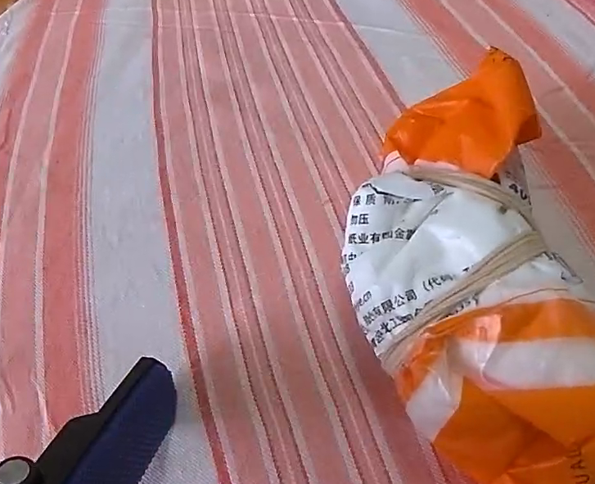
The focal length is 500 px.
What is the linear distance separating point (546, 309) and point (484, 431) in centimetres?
2.4

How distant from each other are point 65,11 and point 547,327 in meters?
0.284

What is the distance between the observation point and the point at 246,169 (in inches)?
6.11

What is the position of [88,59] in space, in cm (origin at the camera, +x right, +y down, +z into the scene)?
(-10.0, -8.2, 20.8)

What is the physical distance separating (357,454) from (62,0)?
0.288 m

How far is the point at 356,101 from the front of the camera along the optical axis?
167 mm

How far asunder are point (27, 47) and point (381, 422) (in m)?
0.250

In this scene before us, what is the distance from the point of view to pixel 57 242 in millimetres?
149

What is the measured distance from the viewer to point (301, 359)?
11.8 cm

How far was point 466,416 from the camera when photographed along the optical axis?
80 mm

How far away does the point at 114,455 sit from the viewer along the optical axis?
0.088m

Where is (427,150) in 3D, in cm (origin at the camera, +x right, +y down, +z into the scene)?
(2.8, -2.0, 10.6)

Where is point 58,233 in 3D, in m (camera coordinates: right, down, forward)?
(-0.079, -0.002, 0.151)

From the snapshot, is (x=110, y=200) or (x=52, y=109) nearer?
(x=110, y=200)

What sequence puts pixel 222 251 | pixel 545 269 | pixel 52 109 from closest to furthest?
pixel 545 269, pixel 222 251, pixel 52 109

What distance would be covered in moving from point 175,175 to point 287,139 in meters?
0.038

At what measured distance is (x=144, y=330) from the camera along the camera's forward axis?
128mm

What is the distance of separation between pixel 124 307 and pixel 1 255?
0.189ft

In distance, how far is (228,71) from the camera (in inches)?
7.31

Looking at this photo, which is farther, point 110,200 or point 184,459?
point 110,200

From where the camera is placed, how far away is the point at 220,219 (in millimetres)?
145

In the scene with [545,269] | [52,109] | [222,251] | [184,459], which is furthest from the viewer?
[52,109]

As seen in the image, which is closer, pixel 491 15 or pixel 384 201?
pixel 384 201
